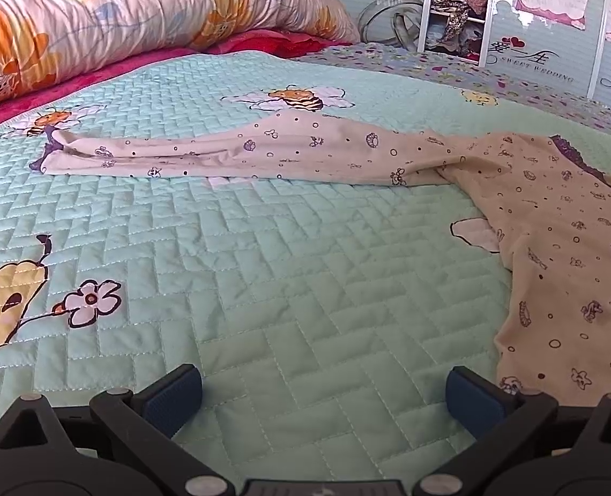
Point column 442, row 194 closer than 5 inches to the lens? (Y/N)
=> N
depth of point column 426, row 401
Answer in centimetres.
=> ~13.4 centimetres
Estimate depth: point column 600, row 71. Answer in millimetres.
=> ~1635 millimetres
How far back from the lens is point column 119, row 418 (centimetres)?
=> ~7.7 centimetres
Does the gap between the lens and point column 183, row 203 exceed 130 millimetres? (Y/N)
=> Y
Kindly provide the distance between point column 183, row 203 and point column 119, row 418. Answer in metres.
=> ~0.192 metres
